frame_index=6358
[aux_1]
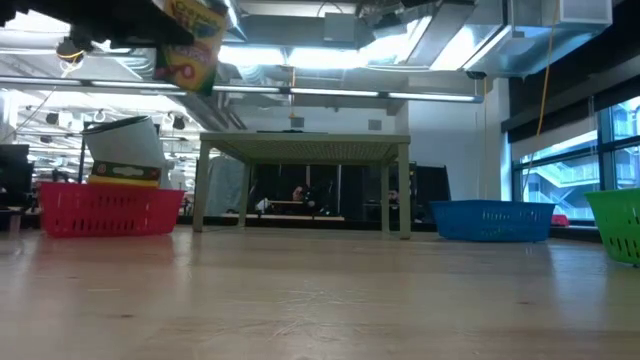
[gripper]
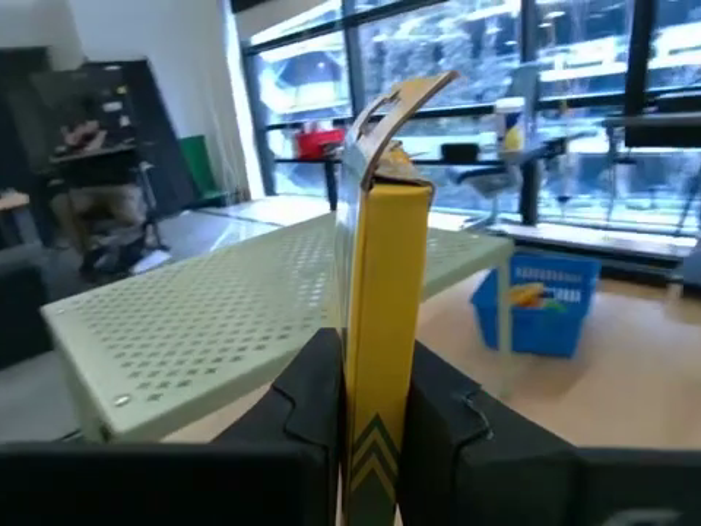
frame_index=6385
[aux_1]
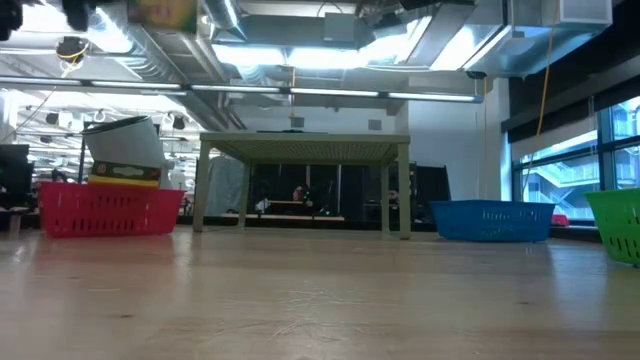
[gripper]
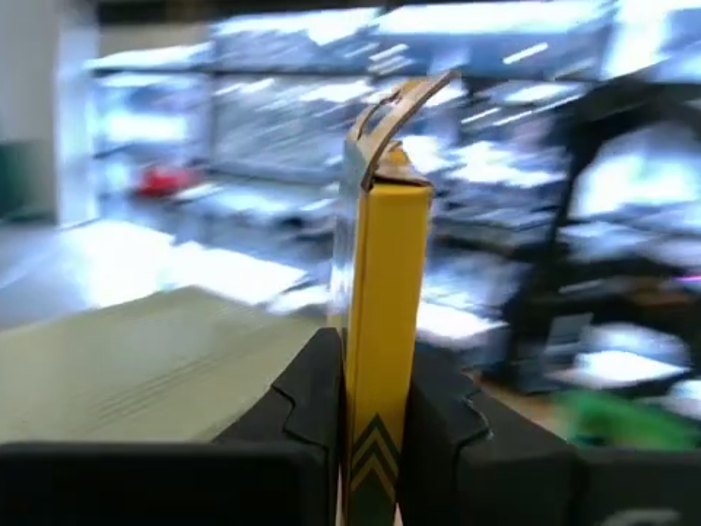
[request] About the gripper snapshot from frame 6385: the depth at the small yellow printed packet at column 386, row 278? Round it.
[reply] 3 inches
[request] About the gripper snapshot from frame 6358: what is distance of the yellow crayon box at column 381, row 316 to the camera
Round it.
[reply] 3 inches
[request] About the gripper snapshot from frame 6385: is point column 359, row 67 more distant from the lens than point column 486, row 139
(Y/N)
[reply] Y
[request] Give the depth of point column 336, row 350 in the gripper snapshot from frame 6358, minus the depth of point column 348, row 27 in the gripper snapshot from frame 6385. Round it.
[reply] -123 inches
